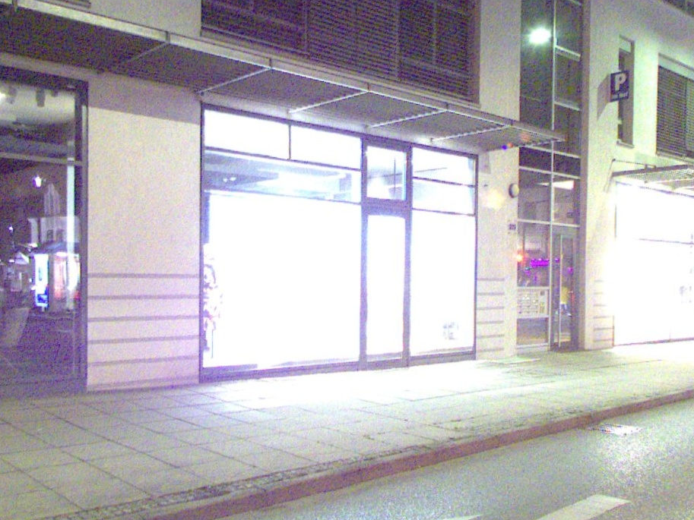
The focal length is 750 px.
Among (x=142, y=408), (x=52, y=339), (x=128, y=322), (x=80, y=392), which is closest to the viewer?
(x=142, y=408)

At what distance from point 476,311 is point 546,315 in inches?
106

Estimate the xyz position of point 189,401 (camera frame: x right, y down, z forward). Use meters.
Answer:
(-1.70, 1.48, 7.95)

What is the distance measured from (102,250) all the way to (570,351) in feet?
33.3

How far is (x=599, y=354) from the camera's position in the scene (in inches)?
598

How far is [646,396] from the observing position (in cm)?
1004

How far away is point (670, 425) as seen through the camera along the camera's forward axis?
28.5 feet

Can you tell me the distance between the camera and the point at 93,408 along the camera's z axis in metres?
7.23

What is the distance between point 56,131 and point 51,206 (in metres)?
1.11

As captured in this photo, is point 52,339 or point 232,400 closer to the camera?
point 232,400

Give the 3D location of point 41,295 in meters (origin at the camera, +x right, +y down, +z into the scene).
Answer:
(-4.53, 0.50, 10.70)

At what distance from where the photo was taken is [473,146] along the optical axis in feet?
45.3

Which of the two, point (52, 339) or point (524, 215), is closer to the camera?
point (52, 339)

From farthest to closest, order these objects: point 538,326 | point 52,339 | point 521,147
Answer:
point 538,326
point 521,147
point 52,339

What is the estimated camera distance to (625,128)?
60.7 feet

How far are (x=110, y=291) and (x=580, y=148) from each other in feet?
38.2

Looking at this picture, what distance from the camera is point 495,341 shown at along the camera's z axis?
46.6 feet

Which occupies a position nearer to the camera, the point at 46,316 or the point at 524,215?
the point at 46,316

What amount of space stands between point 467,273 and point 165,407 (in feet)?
25.3

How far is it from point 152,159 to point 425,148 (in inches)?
253

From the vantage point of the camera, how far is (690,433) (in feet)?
27.2

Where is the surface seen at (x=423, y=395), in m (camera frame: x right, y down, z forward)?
(0.90, 1.59, 9.34)

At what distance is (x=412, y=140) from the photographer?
12.5 meters
